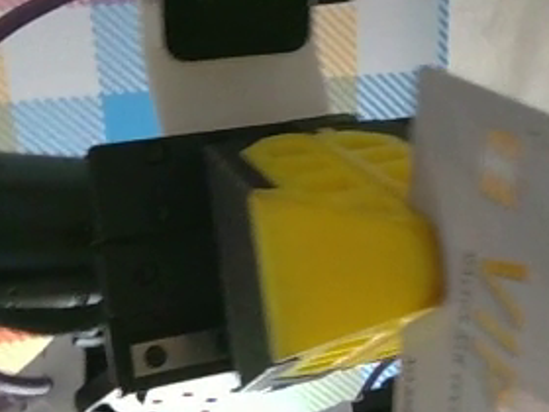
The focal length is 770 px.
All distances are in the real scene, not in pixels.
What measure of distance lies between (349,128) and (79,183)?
0.111m

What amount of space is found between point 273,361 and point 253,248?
2.3 centimetres

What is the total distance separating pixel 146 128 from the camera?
0.788 metres

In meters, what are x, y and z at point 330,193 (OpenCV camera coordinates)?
(0.011, -0.003, 0.152)

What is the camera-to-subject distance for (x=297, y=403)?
0.571 m

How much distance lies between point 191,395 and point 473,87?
222 mm

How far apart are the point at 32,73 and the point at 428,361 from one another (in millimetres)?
681

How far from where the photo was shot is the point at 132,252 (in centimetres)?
19.6

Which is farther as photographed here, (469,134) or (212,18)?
(212,18)

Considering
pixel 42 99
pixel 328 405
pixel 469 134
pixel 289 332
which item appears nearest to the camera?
pixel 469 134

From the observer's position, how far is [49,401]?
374 millimetres

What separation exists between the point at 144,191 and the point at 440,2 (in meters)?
0.659

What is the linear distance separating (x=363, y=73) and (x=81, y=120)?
11.49 inches

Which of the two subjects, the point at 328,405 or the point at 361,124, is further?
the point at 328,405

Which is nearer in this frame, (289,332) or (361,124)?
(289,332)

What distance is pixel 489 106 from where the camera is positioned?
11.7cm

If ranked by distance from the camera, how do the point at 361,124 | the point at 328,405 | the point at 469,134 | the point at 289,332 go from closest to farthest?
1. the point at 469,134
2. the point at 289,332
3. the point at 361,124
4. the point at 328,405

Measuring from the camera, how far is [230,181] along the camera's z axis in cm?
16.5

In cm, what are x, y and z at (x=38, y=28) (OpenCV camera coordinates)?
(-22.6, -17.0, 74.2)

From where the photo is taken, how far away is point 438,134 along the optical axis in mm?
133

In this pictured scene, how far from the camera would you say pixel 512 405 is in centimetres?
12.2

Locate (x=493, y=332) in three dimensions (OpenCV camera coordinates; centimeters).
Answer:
(3.6, 2.1, 12.5)

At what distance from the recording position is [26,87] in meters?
0.759
